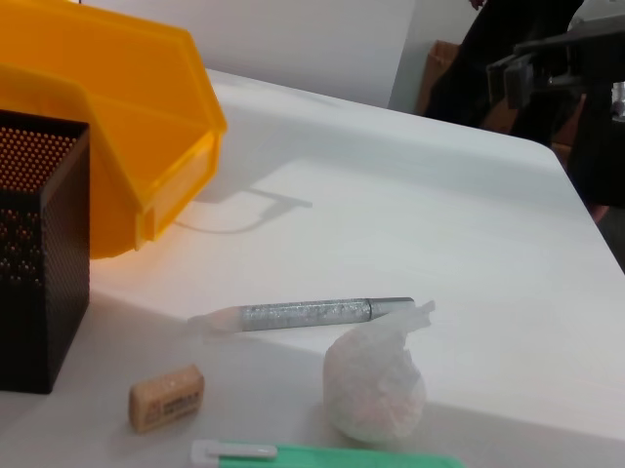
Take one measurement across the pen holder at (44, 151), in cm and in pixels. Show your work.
Physical size: about 12.9 cm
Edge pixels: (44, 118), (44, 393)
Apparent size = 393 - 118 = 275 px
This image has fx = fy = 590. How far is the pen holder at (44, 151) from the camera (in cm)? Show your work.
Distance = focal length * physical size / apparent size = 590 * 12.9 / 275 = 27.7 cm
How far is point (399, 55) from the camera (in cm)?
74.5
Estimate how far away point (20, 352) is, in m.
0.267
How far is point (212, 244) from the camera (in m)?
0.413
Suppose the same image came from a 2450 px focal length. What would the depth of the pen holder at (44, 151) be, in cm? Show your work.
Distance = focal length * physical size / apparent size = 2450 * 12.9 / 275 = 114.9 cm
